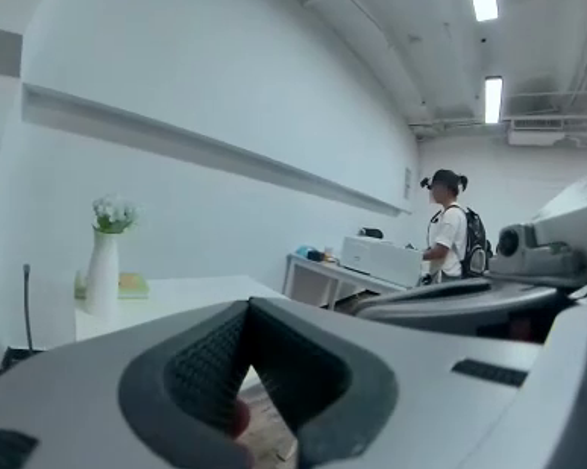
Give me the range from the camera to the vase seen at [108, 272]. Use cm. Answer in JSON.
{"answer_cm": 49.2}

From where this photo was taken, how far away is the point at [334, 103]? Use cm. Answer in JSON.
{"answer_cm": 201.0}

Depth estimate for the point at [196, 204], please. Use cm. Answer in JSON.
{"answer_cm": 132.6}

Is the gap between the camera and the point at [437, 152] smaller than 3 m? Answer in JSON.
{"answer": false}

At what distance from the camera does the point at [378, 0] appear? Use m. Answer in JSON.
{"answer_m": 1.536}

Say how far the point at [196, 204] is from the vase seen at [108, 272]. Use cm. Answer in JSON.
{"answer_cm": 89.4}

